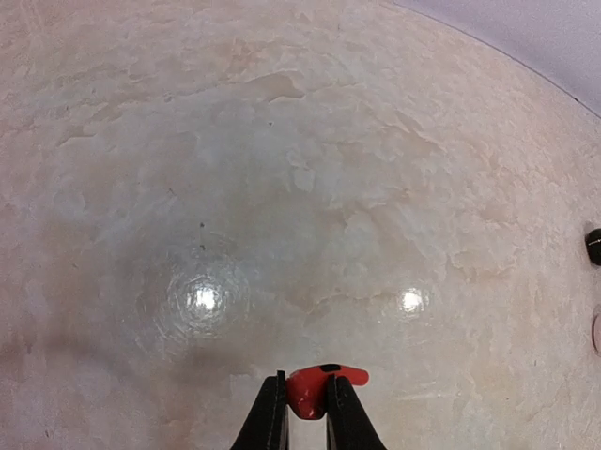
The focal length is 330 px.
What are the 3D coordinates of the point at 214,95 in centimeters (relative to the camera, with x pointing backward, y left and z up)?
(-21.5, 6.1, 9.1)

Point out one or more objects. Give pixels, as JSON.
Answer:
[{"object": "red-orange earbud", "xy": [346, 372]}]

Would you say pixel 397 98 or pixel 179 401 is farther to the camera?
pixel 397 98

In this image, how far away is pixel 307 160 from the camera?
0.709 feet

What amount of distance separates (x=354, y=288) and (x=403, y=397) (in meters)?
0.08

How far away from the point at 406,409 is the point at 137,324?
0.16 m

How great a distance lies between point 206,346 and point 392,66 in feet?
0.92

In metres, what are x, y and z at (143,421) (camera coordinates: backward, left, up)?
(-0.138, 0.082, -0.102)

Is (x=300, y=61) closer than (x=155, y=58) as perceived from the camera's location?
No

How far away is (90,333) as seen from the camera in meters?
0.15

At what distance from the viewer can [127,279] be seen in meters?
0.16

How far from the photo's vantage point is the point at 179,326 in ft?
0.53

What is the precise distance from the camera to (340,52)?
0.871 feet

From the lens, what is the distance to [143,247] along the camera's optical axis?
0.17m

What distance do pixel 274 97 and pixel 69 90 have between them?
0.15 meters

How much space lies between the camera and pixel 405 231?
0.22 m

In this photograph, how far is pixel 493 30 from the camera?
1.249 feet

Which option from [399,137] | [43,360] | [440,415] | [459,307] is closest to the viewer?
[43,360]
